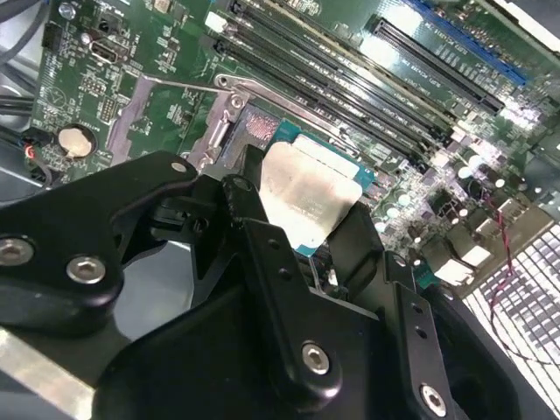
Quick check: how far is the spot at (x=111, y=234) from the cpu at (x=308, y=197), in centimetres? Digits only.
8.8

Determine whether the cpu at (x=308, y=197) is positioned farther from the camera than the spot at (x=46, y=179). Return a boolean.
False

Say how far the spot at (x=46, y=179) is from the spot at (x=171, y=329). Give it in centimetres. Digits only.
21.8

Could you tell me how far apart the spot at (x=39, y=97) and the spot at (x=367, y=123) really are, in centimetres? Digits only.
20.1

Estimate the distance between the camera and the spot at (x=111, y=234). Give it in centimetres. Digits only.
7.3

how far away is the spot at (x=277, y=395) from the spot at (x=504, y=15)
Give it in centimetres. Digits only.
14.2

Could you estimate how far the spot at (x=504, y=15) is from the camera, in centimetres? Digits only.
12.1

